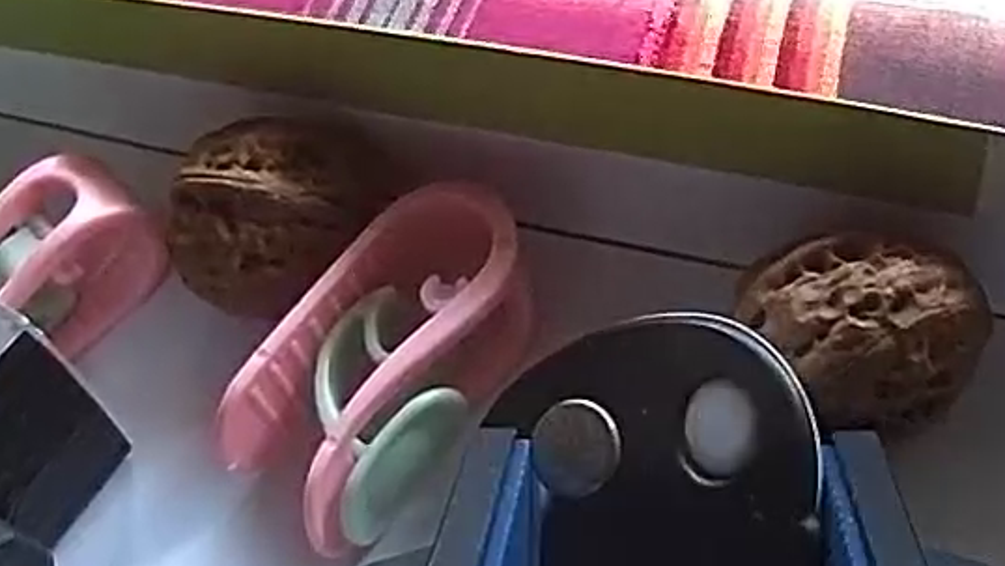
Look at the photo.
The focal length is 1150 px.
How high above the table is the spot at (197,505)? The spot at (197,505) is 0.0 cm above the table.
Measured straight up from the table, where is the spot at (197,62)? Measured up from the table, the spot at (197,62) is at 2.5 cm.
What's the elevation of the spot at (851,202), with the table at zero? Relative to the table, the height of the spot at (851,202) is 2.2 cm.
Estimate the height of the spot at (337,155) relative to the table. Measured up from the table, the spot at (337,155) is at 2.1 cm.
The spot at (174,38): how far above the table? The spot at (174,38) is 2.9 cm above the table.
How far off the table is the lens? The lens's height over the table is 13.1 cm.
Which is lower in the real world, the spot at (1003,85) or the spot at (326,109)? The one that's lower is the spot at (1003,85).
